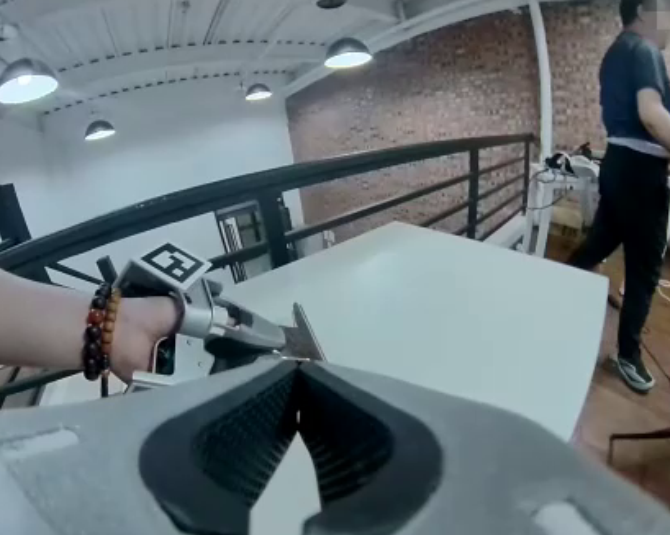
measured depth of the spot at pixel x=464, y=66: 2.3 meters
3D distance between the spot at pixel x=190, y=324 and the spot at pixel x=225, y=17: 3.9 meters
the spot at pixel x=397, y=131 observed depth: 3.5 meters
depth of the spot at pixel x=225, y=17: 2.0 meters
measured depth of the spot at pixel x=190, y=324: 0.2 meters
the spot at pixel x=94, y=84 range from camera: 1.9 meters
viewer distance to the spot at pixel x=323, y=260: 0.6 meters
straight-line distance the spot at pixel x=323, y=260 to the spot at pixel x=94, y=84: 4.4 meters
